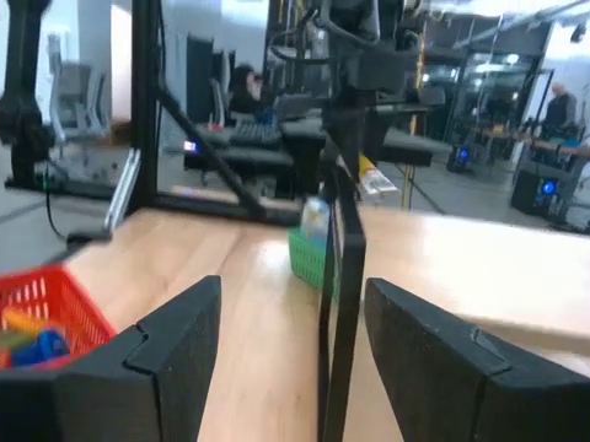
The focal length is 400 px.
(1) What distance separates the spot at x=420, y=255 from the camera in inches?
Solution: 11.2 in.
(2) In terms of distance to the camera, which is greater: the spot at x=226, y=206 or the spot at x=23, y=350?
Solution: The spot at x=226, y=206.
(3) Which lies at the greater depth: the spot at x=288, y=414 or the spot at x=452, y=36?
Solution: The spot at x=452, y=36 is the more distant one.
(4) Say whether the spot at x=42, y=359 is located less than 8 in from the camera that shot this. Return a boolean.
Solution: False
(5) What's the as-the-crow-flies distance from the spot at x=420, y=255 to the spot at x=42, y=359 in inches?
Solution: 11.5 in or so.
(6) How distant is the spot at x=288, y=414 from the spot at x=466, y=52 in inches?
Solution: I'd say 204.3 in.
(7) Compute the depth of the spot at x=466, y=52 in camera coordinates. (in inches)
Solution: About 183.4 in.
(8) How far from the spot at x=226, y=206 is the spot at x=23, y=350 in inches?
Solution: ~19.0 in
